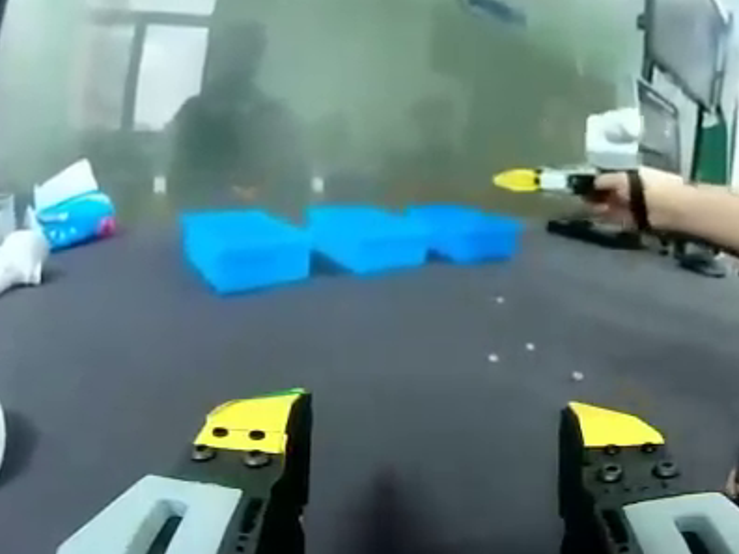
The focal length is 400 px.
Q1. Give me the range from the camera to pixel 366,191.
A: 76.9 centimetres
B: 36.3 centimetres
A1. A: 76.9 centimetres

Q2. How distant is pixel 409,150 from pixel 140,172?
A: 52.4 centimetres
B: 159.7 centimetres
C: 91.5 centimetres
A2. A: 52.4 centimetres

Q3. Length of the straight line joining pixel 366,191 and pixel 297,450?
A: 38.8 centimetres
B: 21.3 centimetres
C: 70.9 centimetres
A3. C: 70.9 centimetres

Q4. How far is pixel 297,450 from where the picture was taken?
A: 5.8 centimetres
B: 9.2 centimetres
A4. B: 9.2 centimetres

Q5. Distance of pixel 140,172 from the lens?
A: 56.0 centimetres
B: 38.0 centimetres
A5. A: 56.0 centimetres

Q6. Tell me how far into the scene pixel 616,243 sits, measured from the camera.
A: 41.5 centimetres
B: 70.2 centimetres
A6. B: 70.2 centimetres

